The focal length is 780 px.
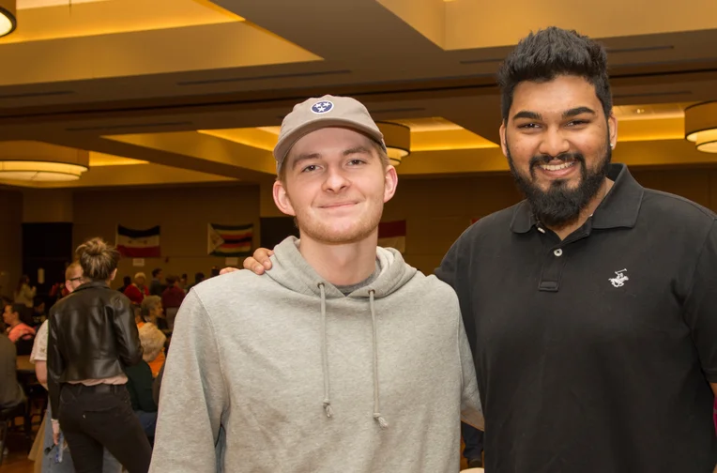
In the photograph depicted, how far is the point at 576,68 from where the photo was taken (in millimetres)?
1752

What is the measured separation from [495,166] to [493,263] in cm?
1211

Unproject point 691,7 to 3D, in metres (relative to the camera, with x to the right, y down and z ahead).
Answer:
(2.50, -1.71, 5.88)

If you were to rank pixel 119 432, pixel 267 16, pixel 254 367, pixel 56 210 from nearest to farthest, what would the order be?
1. pixel 254 367
2. pixel 119 432
3. pixel 267 16
4. pixel 56 210

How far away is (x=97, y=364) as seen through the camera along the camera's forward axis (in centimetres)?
447

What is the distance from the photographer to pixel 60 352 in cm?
459

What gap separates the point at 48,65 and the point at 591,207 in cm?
700

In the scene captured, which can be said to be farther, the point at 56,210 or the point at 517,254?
the point at 56,210

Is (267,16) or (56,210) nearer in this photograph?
(267,16)

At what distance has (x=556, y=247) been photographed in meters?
1.79

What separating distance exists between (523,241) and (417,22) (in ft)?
14.4

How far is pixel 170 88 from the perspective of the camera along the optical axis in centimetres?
797

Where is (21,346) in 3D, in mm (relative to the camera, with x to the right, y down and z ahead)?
(-3610, 1180, 8391)

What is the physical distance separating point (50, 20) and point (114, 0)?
75 cm

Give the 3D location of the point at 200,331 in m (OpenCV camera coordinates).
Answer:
(-0.32, 0.19, 1.59)

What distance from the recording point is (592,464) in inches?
65.9

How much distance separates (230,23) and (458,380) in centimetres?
596

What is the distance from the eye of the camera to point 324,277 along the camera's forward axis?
1.73 meters

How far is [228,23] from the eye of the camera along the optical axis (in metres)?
7.12

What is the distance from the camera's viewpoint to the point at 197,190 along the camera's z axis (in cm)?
1869

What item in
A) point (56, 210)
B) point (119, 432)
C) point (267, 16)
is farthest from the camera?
point (56, 210)

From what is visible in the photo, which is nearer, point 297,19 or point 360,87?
point 297,19

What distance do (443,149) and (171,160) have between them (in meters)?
4.84
